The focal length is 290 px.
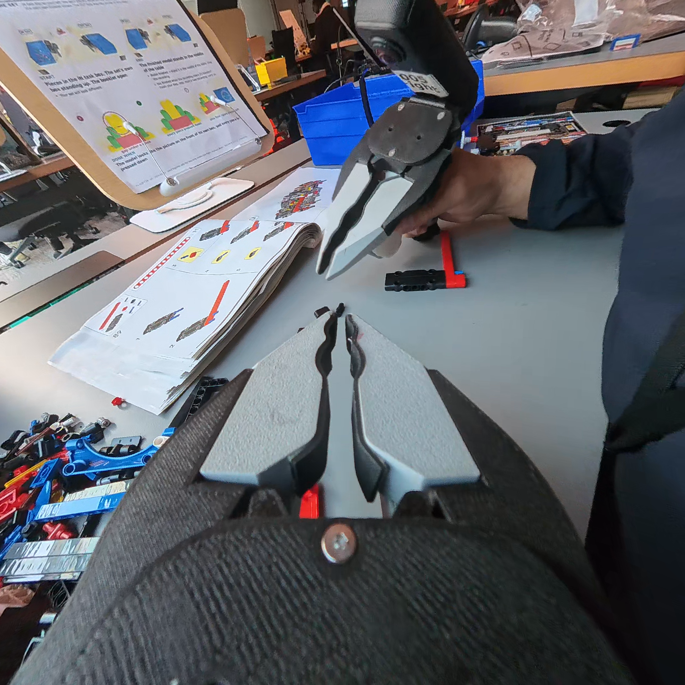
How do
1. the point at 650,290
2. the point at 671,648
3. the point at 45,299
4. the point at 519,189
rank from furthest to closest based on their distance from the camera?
the point at 45,299 → the point at 519,189 → the point at 650,290 → the point at 671,648

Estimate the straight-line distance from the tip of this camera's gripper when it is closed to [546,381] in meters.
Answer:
0.145

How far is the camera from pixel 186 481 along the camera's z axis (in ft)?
0.207

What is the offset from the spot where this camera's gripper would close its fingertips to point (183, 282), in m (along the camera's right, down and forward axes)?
(-0.192, -0.057, 0.194)

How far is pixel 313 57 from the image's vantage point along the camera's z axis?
4.116 meters

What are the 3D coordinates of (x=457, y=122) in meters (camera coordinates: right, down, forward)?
(0.086, -0.165, 0.215)

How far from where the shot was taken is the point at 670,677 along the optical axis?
0.320 feet

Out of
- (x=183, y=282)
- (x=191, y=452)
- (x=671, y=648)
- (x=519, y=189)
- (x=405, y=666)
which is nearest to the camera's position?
(x=405, y=666)

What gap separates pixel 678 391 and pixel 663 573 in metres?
0.070

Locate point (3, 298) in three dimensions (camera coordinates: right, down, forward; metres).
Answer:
(-0.516, -0.067, 0.437)

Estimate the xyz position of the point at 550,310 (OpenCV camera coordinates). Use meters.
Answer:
(0.165, -0.025, 0.228)

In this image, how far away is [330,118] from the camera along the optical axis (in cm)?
51.9

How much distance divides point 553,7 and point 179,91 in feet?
2.501

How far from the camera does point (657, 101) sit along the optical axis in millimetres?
512

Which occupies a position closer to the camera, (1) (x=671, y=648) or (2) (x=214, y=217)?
(1) (x=671, y=648)

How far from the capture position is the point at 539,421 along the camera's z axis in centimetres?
17.2

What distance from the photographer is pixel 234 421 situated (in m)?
0.077

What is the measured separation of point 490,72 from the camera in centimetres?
58.4

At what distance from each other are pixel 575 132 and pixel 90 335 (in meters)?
0.746

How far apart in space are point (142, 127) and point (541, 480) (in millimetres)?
601

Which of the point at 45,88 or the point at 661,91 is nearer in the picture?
the point at 45,88

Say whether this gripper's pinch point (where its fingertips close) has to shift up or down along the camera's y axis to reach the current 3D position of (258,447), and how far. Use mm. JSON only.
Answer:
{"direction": "down", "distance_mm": 41}

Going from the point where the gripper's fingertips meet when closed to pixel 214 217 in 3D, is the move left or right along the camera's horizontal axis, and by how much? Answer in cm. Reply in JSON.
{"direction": "left", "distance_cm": 22.5}

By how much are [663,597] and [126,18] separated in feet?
2.578

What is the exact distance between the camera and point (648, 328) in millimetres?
129

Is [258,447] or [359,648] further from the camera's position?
[258,447]

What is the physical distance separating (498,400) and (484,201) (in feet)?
0.636
